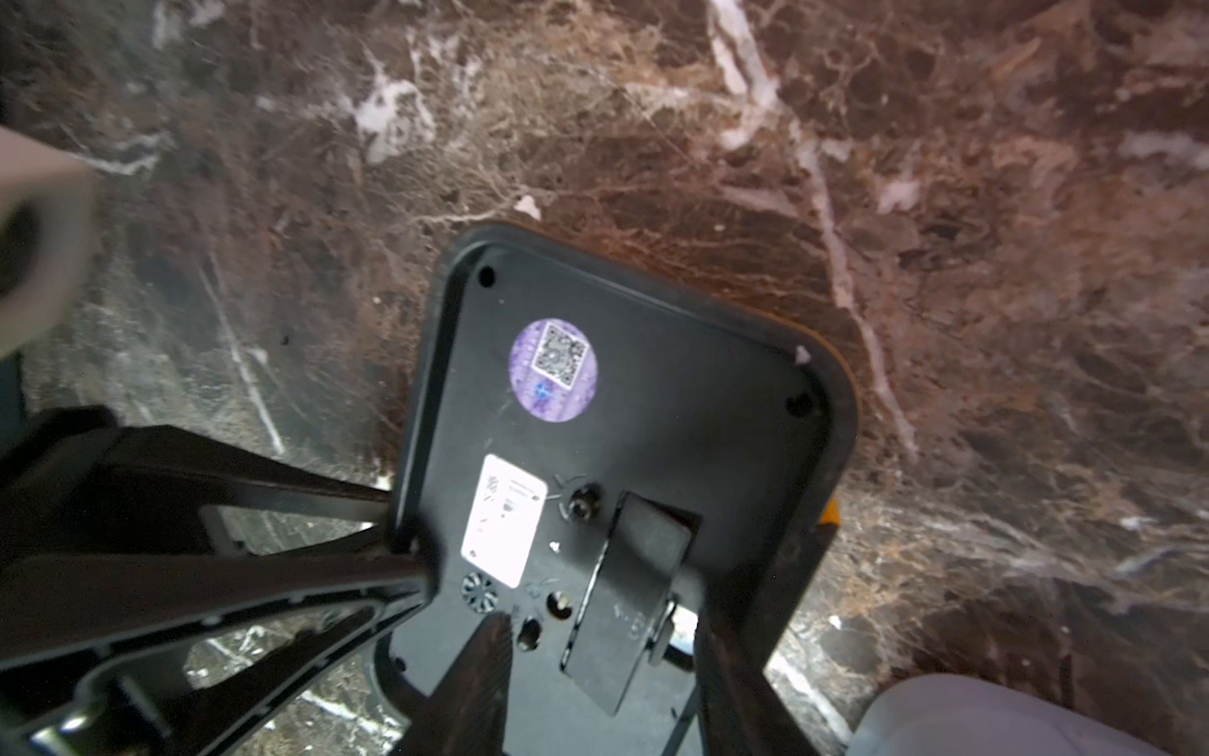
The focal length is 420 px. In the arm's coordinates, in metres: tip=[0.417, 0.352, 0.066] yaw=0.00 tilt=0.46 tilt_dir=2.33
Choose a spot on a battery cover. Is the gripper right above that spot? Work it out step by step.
Battery cover: pixel (628, 588)
Spot straight below the gripper: (617, 597)
Error right in the picture ≈ 0.003 m
Error up in the picture ≈ 0.003 m
Picture right, in the arm's axes = (cos(yaw), sin(yaw)) = (cos(0.00), sin(0.00)) = (1.000, 0.000)
Picture up, in the arm's axes = (-sin(yaw), cos(yaw)) = (0.000, 1.000)
Move = error right · picture right + error up · picture up = 0.003 · (1.000, 0.000) + 0.003 · (0.000, 1.000) = (0.003, 0.003) m
Goal = tip + move = (0.417, 0.352) + (0.003, 0.003) = (0.420, 0.355) m
Distance to move = √(0.003² + 0.003²) = 0.004 m
Lined up (within 0.02 m)? 0.004 < 0.02, so yes
